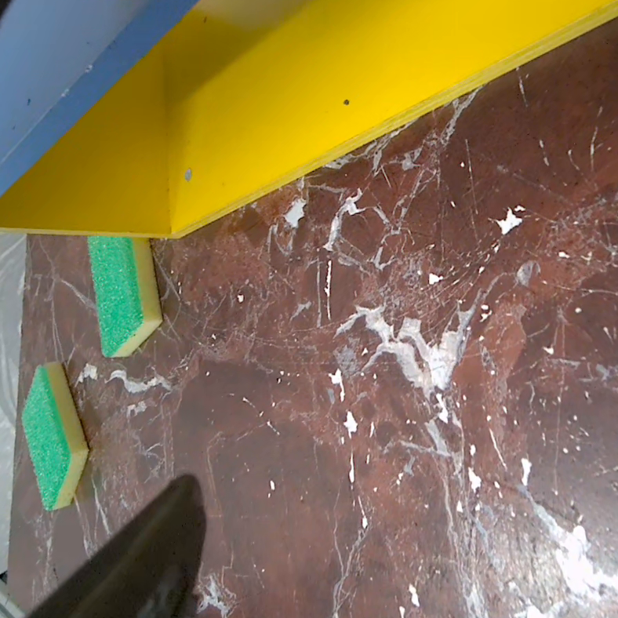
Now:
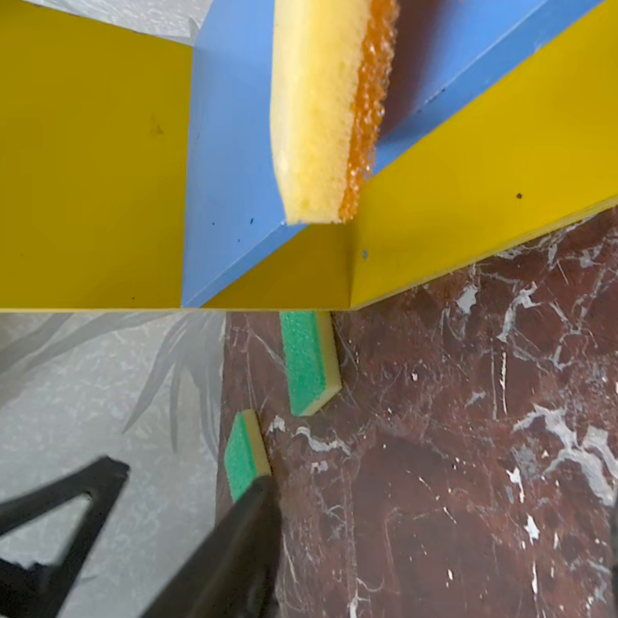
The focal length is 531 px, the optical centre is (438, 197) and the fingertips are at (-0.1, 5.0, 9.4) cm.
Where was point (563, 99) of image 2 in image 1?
out of view
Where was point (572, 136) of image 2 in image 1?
[397, 40]
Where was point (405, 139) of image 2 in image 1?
out of view
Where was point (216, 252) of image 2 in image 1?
out of view
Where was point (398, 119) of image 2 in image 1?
out of view
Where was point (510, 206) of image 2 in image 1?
[337, 113]
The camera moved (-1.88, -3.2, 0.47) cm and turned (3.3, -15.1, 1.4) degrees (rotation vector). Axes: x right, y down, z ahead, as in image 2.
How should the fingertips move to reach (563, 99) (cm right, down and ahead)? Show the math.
Same point in image 1: out of view, so can't triangulate
Depth ≈ 28.1 cm
Right of the camera ≈ 6.6 cm
Down from the camera ≈ -4.9 cm
Offset = (right, down, depth) − fingertips = (6.6, -4.9, 28.1) − (-0.1, 5.0, 9.4) = (6.7, -9.9, 18.7) cm
Between the fingers? no
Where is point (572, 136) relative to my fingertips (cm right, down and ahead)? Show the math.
Same point in image 1: (397, 40)
Lens distortion: small, but non-square pixels can throw off triangulation
Depth ≈ 27.3 cm
Right of the camera ≈ 6.9 cm
Down from the camera ≈ -2.9 cm
Offset = (right, down, depth) − fingertips = (6.9, -2.9, 27.3) − (-0.1, 5.0, 9.4) = (7.0, -7.9, 17.9) cm
Between the fingers? no
